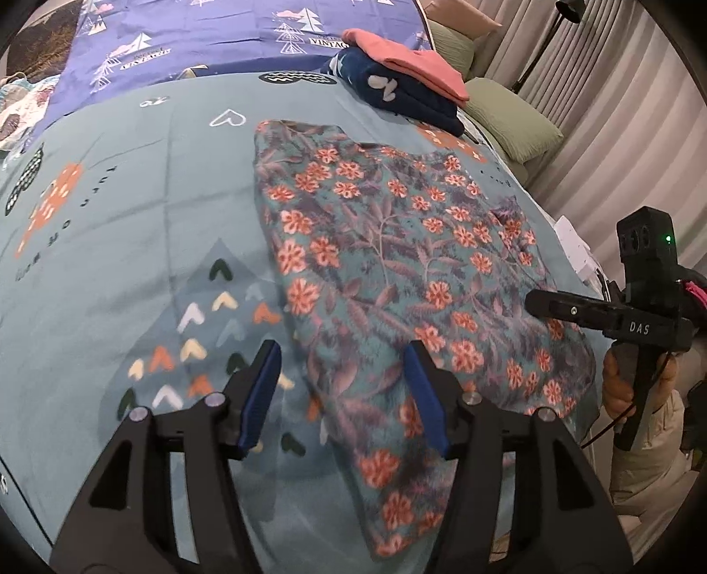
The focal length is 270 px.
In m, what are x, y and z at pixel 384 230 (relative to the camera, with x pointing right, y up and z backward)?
(0.027, 0.032, -0.175)

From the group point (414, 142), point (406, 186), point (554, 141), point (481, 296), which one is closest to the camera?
point (481, 296)

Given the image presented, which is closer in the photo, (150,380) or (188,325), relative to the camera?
(150,380)

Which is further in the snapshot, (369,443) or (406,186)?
(406,186)

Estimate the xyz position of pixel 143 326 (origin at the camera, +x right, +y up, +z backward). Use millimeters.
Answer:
(-107, -25, -117)

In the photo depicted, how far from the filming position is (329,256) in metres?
0.147

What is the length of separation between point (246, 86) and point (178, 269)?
0.337 metres

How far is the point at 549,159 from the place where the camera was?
2.978 feet

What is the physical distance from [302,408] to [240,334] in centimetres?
4.8

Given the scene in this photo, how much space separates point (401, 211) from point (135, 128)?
1.024 ft

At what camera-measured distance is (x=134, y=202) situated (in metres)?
0.157

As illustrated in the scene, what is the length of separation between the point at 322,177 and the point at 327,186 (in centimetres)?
1.0

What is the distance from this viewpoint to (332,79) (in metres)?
0.412

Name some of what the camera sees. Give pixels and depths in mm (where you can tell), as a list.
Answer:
- teal bedspread (110, 264): 128 mm
- purple sheet (199, 35)
- folded pink garment (410, 61): 302 mm
- curtain (619, 110)

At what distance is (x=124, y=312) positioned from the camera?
0.384 ft

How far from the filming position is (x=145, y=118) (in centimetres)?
22.7

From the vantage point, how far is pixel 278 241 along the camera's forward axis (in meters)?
0.150

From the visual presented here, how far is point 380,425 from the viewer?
10.3cm
